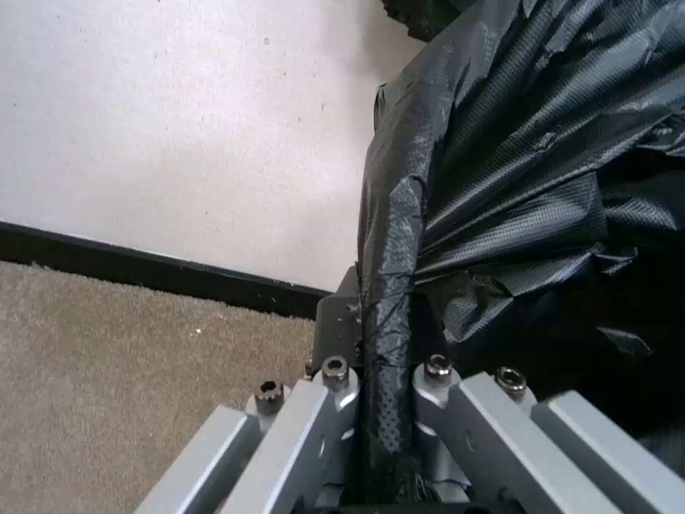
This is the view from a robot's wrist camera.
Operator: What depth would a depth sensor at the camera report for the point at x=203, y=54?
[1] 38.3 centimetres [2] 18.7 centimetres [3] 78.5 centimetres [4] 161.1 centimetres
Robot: 1
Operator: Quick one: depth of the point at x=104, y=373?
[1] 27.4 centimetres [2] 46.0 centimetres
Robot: 2
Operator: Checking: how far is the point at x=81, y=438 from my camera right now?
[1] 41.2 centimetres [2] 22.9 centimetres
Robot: 1
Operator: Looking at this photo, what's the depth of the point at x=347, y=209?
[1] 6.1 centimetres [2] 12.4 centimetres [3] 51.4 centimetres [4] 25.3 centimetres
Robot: 3
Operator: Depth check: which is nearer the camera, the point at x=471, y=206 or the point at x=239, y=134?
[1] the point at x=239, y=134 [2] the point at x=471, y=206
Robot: 2
